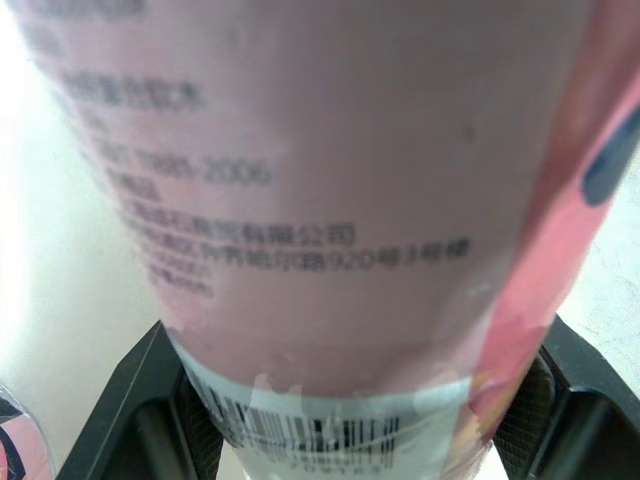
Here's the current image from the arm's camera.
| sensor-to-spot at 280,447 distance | 5.8cm |
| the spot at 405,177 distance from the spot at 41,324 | 13.9cm |
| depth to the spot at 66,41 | 4.0cm |
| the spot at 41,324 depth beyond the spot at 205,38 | 9.4cm |
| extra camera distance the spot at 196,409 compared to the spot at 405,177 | 2.5cm |
